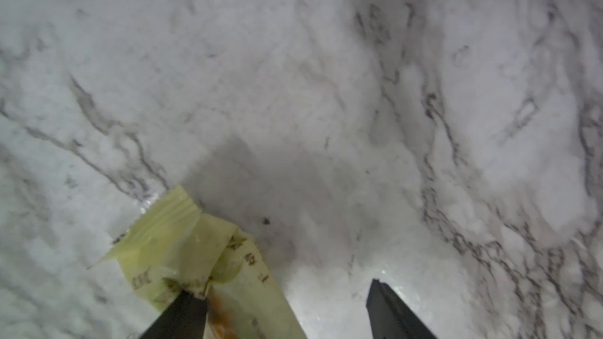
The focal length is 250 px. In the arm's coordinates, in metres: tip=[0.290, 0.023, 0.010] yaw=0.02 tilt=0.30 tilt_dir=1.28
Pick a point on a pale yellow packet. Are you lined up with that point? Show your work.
Pale yellow packet: at (180, 250)
Spot straight below the gripper: (283, 283)
Gap right in the picture ≈ -0.032 m
Gap up in the picture ≈ 0.027 m
Picture right, in the arm's axes = (cos(yaw), sin(yaw)) = (cos(0.02), sin(0.02)) = (1.000, 0.020)
Picture up, in the arm's axes = (-sin(yaw), cos(yaw)) = (-0.020, 1.000)
Move = gap right * picture right + gap up * picture up = -0.032 * (1.000, 0.020) + 0.027 * (-0.020, 1.000) = (-0.033, 0.026) m
Target = tip + move = (0.290, 0.023) + (-0.033, 0.026) = (0.257, 0.049) m
Length of the move = sqrt((-0.033)^2 + 0.026^2) = 0.042 m
Lined up (within 0.02 m)? 0.042 >= 0.02, so no
